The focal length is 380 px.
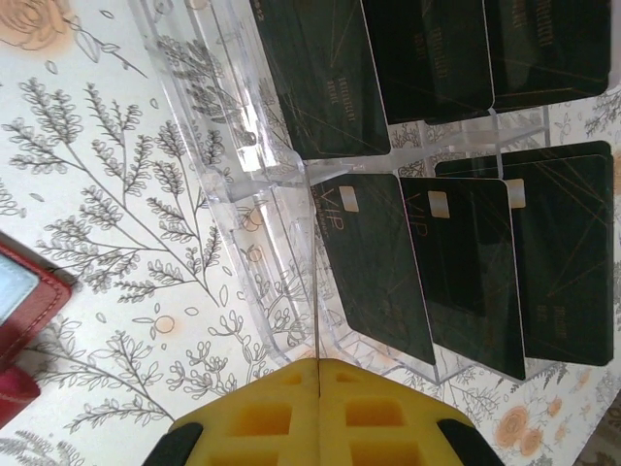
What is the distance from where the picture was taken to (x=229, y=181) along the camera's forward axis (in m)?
0.182

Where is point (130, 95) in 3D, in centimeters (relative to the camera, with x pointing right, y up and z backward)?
(-7.6, 5.7, -15.7)

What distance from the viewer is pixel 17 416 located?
165mm

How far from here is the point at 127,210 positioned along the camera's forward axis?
0.166 metres

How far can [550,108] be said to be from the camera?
0.866 feet

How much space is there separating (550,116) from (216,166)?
0.780 feet

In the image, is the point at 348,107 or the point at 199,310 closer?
the point at 348,107

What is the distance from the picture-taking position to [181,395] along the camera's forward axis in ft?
0.639

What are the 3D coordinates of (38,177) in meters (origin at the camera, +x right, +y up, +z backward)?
(-0.110, 0.022, -0.150)

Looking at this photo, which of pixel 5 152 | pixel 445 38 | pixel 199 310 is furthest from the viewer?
pixel 199 310

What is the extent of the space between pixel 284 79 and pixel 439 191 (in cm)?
7.6

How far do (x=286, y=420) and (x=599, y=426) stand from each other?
1.580 ft

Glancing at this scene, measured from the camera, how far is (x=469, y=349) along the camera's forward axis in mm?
164

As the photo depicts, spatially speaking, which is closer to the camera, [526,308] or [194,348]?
[526,308]

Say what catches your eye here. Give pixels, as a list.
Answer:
- thin card (316, 291)
- clear divided tray (243, 194)

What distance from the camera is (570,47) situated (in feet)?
0.350

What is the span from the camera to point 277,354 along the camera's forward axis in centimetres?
21.3

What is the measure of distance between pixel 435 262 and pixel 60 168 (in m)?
0.159
